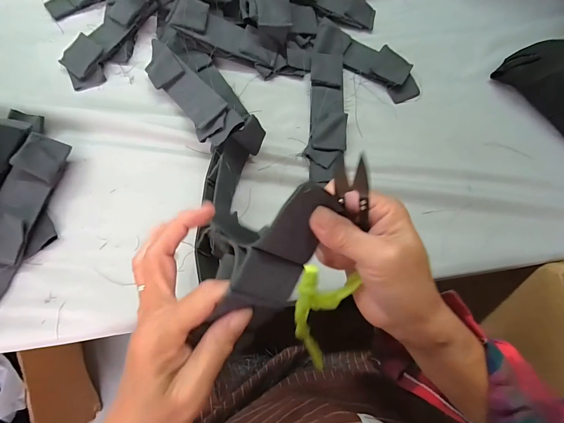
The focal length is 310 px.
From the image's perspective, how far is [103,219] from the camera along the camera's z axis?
377 mm

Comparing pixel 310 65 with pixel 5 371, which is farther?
pixel 5 371

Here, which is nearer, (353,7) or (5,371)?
(353,7)

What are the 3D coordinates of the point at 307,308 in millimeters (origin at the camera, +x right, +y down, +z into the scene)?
(23, 86, 277)

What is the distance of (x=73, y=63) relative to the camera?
43.3 cm

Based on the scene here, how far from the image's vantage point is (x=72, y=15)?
1.557ft

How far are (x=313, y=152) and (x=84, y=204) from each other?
0.289 meters

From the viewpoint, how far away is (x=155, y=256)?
201mm

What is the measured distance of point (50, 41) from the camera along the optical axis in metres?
0.461

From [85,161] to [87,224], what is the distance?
0.286ft

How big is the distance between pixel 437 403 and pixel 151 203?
36.2 centimetres

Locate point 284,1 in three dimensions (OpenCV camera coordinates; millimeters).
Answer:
(3, -279, 417)

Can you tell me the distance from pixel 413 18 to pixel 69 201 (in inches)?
22.36

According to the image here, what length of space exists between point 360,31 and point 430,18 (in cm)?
12.3

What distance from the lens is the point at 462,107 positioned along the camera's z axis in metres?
0.450

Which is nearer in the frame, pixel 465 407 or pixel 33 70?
pixel 465 407

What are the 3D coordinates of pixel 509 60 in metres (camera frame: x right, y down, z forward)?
(0.330, -0.219, 0.455)

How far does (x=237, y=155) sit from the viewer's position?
38.1 cm

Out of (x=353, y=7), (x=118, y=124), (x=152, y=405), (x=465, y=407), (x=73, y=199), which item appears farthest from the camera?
(x=353, y=7)

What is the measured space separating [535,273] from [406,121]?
252 mm

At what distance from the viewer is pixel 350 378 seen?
0.406 m

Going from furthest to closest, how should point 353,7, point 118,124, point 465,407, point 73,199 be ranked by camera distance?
1. point 353,7
2. point 118,124
3. point 73,199
4. point 465,407

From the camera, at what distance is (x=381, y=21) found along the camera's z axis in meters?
0.496
